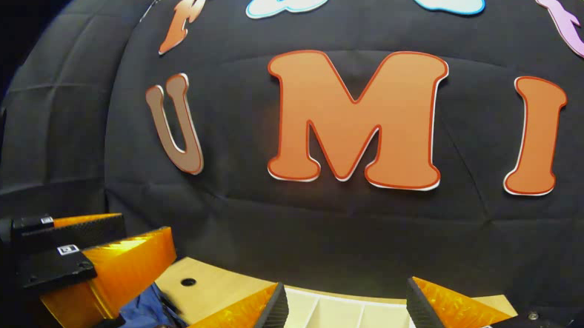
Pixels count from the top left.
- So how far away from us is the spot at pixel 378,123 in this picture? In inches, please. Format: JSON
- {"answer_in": 15.0}
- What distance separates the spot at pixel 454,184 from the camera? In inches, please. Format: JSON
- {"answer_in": 13.7}
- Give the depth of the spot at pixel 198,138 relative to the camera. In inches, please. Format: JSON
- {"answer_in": 21.6}
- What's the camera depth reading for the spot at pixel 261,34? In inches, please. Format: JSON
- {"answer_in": 17.4}
